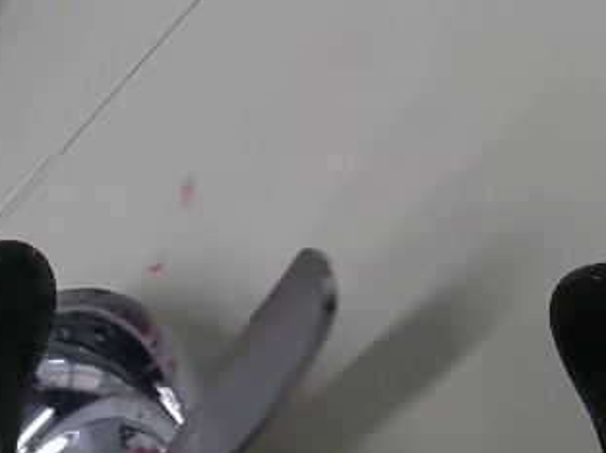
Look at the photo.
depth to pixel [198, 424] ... 12.4 centimetres
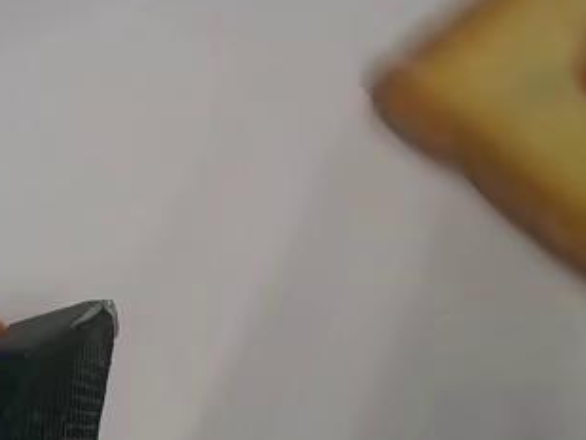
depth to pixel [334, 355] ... 19.3 centimetres
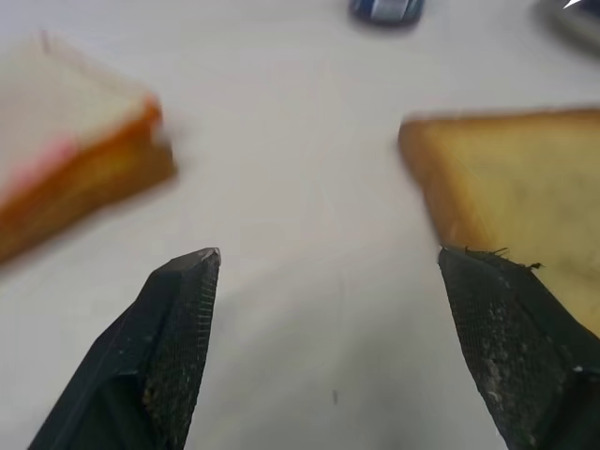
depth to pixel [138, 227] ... 17.0 centimetres
